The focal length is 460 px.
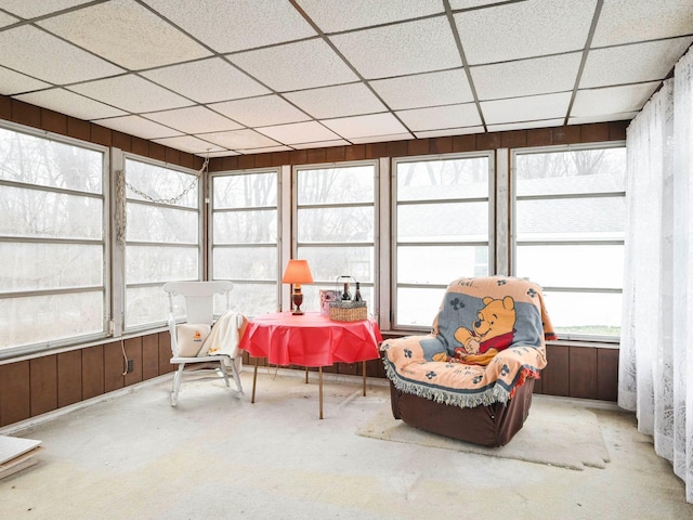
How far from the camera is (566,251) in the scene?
4.27 metres

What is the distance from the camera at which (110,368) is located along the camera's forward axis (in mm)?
4234

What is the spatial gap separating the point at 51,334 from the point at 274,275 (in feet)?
7.34

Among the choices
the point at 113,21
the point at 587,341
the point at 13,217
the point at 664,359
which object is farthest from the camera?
the point at 587,341

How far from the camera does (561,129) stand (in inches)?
167

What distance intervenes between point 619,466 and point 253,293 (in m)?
3.87

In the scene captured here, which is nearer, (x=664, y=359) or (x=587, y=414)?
(x=664, y=359)

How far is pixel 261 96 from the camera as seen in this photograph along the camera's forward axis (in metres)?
3.43

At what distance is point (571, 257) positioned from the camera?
4.26 metres

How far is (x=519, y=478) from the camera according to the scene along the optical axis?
8.79 feet

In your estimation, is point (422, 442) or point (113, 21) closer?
point (113, 21)

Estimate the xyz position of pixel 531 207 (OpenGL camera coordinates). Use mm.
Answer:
(1753, 499, -4359)

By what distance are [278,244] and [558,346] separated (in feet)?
10.0

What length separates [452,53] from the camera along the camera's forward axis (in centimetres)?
270

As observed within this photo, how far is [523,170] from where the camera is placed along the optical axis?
4.39 m

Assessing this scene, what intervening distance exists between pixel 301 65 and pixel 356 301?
1977mm

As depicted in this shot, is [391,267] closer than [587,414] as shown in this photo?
No

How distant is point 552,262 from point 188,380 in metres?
3.51

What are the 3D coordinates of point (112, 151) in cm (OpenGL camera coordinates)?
(-220, 102, -430)

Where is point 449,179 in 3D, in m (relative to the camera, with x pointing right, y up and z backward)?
(1.04, 0.81, -4.62)

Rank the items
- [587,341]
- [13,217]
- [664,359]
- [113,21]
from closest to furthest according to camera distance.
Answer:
[113,21] → [664,359] → [13,217] → [587,341]

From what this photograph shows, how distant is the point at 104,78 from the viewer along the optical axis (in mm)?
3053

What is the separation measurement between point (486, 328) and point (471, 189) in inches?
61.6
